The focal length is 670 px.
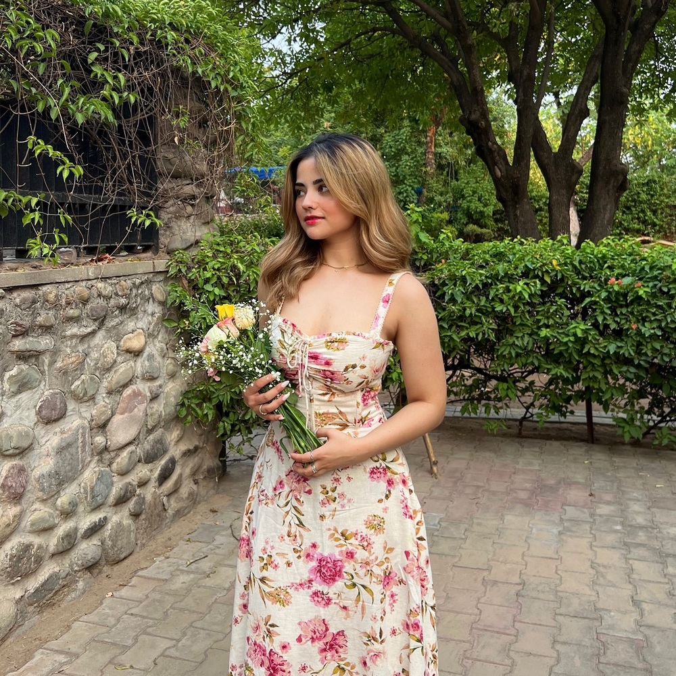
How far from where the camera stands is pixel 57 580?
3246mm

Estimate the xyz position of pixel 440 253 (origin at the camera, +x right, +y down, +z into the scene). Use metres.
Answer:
(0.89, -0.73, 5.81)

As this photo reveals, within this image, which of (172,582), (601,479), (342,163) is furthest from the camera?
(601,479)

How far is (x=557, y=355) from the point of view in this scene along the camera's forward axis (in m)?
5.71

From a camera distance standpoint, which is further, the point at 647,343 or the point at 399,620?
the point at 647,343

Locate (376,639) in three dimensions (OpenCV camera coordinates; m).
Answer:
(0.11, 0.87, 1.93)

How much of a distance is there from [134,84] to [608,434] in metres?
5.25

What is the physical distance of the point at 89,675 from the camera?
111 inches

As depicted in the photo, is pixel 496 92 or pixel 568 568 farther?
pixel 496 92

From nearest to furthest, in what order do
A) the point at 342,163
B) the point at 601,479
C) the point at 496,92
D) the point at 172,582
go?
the point at 342,163 → the point at 172,582 → the point at 601,479 → the point at 496,92

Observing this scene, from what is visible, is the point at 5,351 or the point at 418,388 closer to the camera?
the point at 418,388

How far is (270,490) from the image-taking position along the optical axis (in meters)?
2.03

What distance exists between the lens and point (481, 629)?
3223 millimetres

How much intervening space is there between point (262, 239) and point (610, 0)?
18.7ft

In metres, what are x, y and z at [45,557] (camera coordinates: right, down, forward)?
(-1.39, 1.04, 3.16)

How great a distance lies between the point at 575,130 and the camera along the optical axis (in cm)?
907

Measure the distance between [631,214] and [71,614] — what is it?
2211 cm

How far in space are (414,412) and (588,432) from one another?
4.80m

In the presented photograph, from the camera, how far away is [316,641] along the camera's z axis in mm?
1950

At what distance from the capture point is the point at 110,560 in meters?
3.67

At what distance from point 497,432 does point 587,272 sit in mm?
1874

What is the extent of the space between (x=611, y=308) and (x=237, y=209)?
123 inches

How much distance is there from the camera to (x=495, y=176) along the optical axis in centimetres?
876
